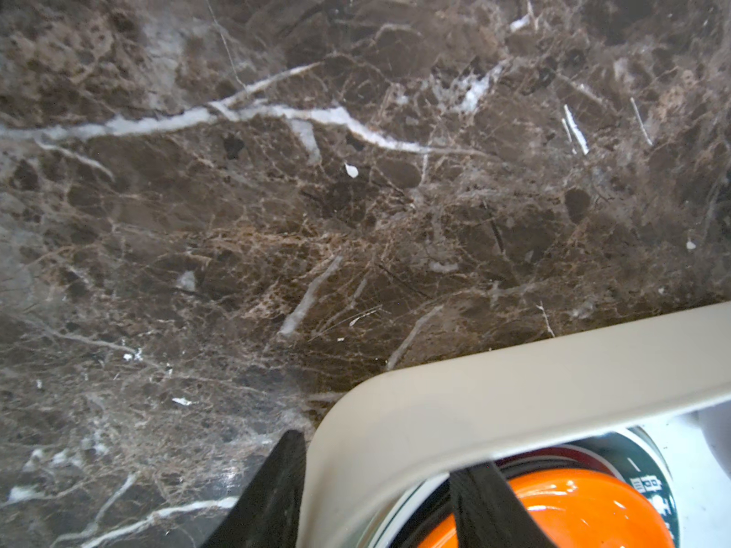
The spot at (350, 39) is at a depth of 13.2 cm.
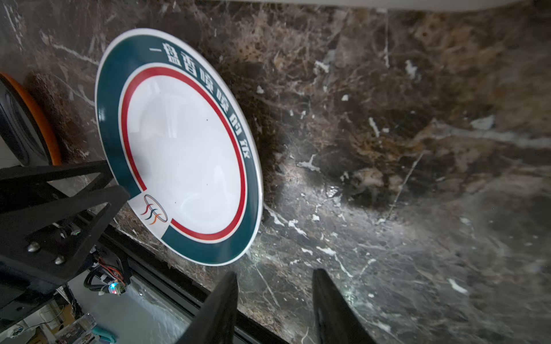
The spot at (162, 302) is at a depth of 29.9 cm.
